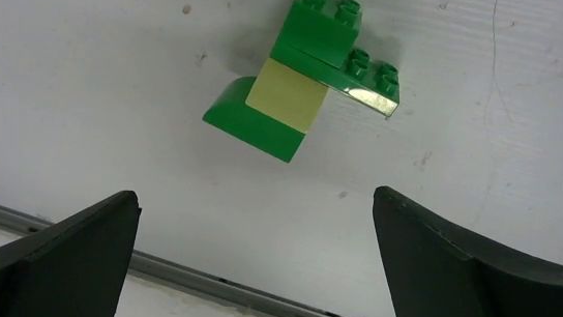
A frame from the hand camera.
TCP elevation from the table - 9.7 cm
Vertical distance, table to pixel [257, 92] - 4.4 cm
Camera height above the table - 21.0 cm
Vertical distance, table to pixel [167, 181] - 0.0 cm
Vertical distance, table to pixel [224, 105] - 4.5 cm
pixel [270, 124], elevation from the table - 4.6 cm
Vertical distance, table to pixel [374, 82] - 2.4 cm
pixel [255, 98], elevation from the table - 4.5 cm
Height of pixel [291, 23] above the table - 3.1 cm
